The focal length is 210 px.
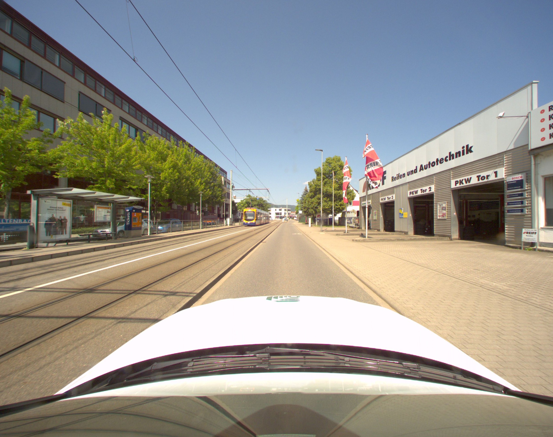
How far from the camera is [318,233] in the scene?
19.2m

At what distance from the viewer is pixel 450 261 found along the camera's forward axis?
258 inches

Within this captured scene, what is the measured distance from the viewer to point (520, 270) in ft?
17.2

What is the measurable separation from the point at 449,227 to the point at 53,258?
1883 centimetres

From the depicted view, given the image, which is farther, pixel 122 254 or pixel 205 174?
pixel 205 174

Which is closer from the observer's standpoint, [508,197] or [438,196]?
[508,197]

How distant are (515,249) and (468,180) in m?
4.63

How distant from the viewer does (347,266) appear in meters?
6.21

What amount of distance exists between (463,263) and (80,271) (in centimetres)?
1063

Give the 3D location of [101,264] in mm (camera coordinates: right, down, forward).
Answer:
(-5281, 1377, 6090)

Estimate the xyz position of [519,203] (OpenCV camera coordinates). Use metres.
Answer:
(10.12, -0.59, 8.75)

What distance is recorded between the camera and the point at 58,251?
7375mm

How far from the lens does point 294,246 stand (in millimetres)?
10867

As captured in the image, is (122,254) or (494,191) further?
(494,191)

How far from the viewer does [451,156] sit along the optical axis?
12351 mm

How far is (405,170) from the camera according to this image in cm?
1720

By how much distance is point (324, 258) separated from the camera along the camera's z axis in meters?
7.70

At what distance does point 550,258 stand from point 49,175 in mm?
34228

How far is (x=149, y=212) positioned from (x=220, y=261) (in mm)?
11911

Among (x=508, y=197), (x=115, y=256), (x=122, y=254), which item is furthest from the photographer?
(x=508, y=197)

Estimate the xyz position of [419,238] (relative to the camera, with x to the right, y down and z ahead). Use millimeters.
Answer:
(8536, 1302, 12676)

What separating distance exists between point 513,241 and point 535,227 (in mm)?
1358

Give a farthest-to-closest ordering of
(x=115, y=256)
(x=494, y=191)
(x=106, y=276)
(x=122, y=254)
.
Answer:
1. (x=494, y=191)
2. (x=122, y=254)
3. (x=115, y=256)
4. (x=106, y=276)
